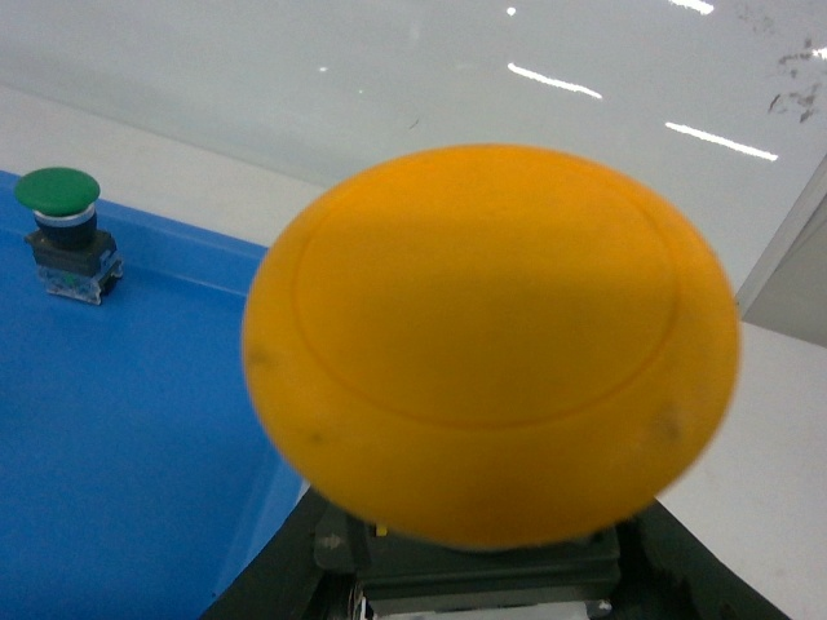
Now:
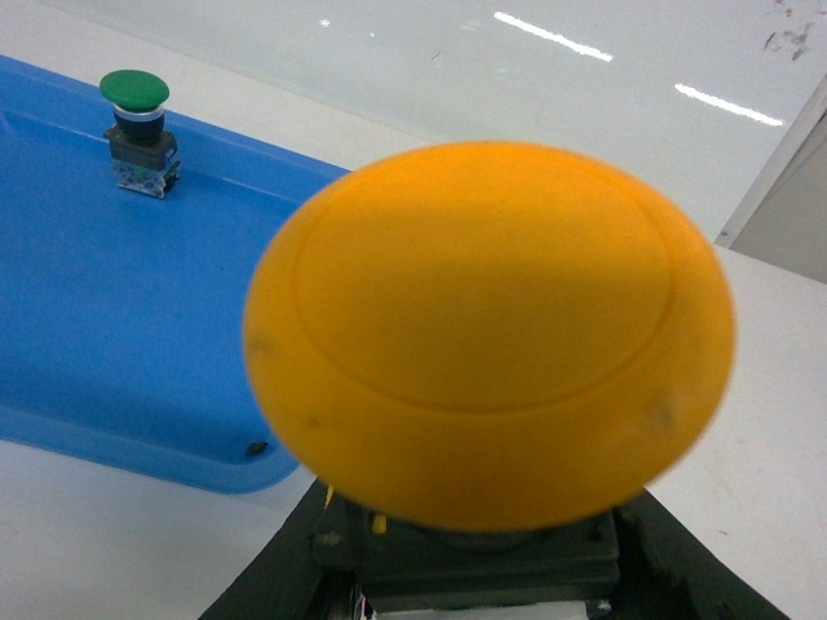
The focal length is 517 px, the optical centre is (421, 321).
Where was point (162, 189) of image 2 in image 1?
[97, 294]
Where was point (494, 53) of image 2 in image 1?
[478, 120]
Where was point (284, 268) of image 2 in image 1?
moved
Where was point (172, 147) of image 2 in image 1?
[109, 248]
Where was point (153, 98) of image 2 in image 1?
[80, 200]
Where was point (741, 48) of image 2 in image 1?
[744, 111]
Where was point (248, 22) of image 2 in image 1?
[215, 93]
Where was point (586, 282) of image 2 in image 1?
moved
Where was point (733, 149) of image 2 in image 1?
[741, 214]
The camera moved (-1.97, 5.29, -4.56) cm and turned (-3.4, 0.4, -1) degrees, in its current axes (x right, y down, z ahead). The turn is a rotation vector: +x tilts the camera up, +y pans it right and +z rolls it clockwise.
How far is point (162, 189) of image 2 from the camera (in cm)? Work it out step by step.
Same point in image 1: (97, 294)
Lens distortion: small
Without the rotation = (97, 294) rotated by (3.4, -0.4, 1) degrees = (91, 257)
Disparity in x = 91 − 162 = -71 px
Pixels from centre = 91 − 421 = -330 px
Depth = (focal length × move right − pixels from centre × move ahead) / disparity = (517 × (-1.97) − (-330) × (-4.56)) / (-71) = (-1018.49 − 1504.8) / (-71) = -2523.29 / (-71) = 35.5 cm
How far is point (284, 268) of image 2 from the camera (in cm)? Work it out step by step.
Same point in image 1: it moved, so can't triangulate
Depth by eye ≈ 6.6 cm
